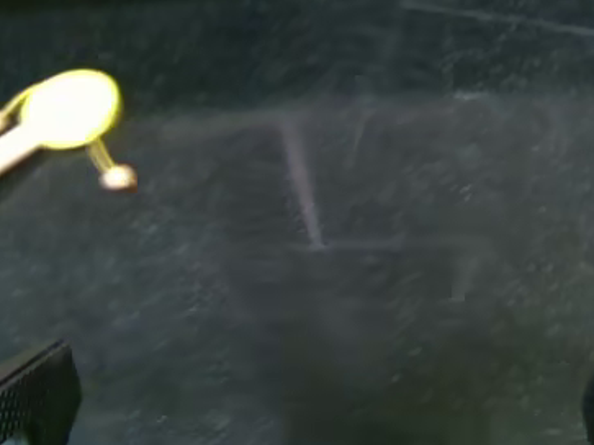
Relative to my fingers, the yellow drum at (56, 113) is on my left.
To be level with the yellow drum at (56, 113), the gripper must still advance 201 millimeters.
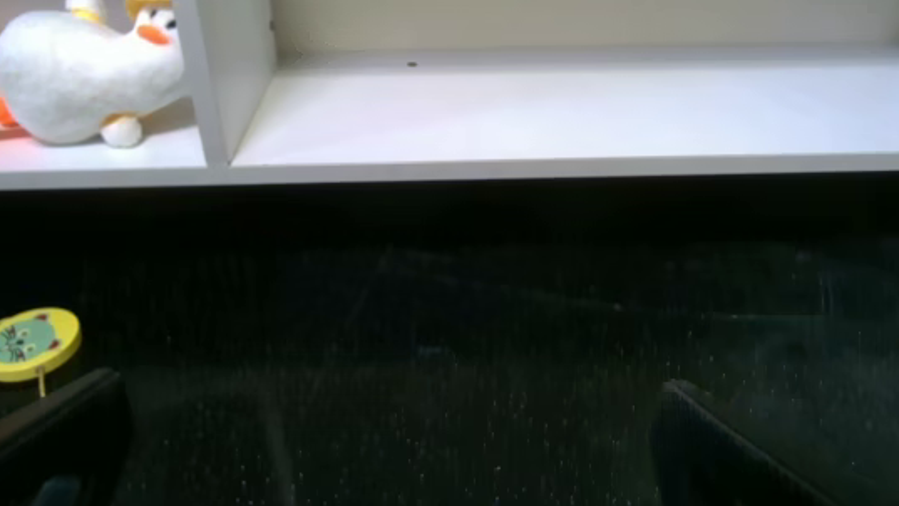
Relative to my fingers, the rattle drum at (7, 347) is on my left.
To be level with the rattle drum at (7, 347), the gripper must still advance 150 millimeters.
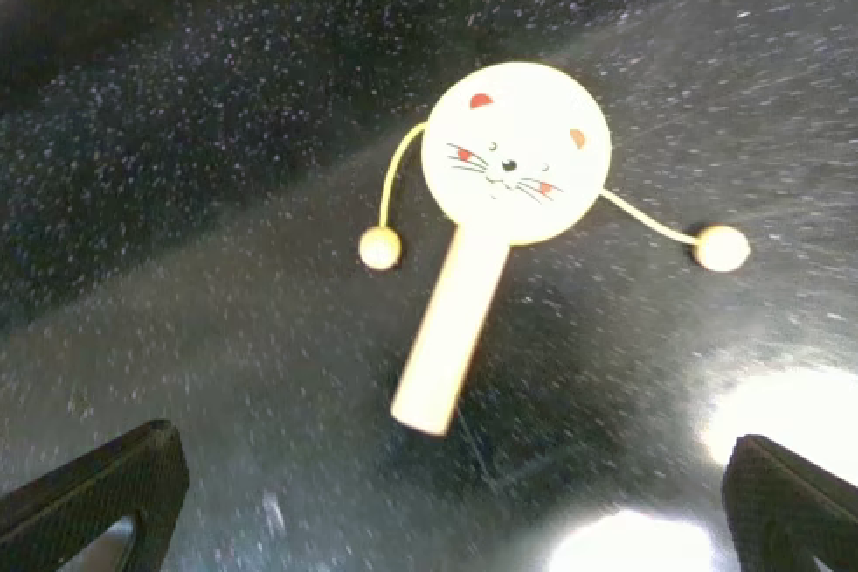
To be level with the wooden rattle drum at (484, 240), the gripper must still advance 60 millimeters.
